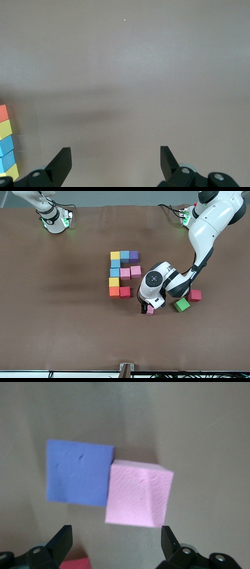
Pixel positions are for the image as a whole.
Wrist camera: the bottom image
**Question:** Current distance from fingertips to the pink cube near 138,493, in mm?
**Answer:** 53 mm from the fingertips.

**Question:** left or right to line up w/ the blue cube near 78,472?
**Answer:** left

